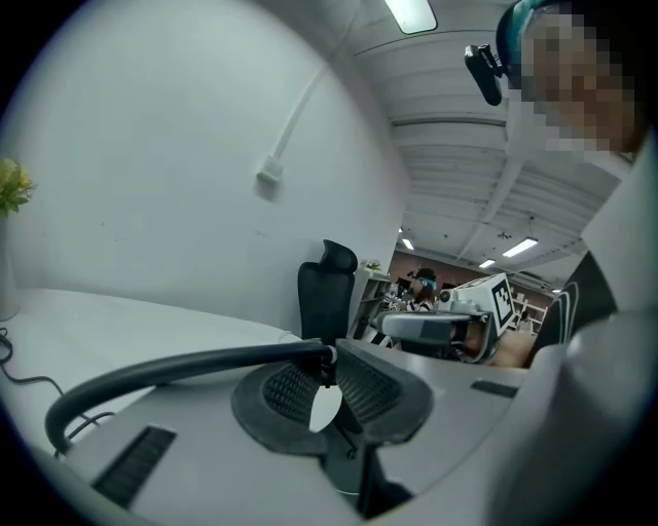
The scene depth at the spot at 392,122 is one hundred twenty-eight centimetres.
Of the spot at 250,175 and the spot at 374,193, the more remote from the camera is the spot at 374,193.
Between the spot at 367,300 and the spot at 338,355, the one more in the foreground is the spot at 338,355.
Between the spot at 437,229 and the spot at 371,208, the object deeper in the scene is the spot at 437,229.
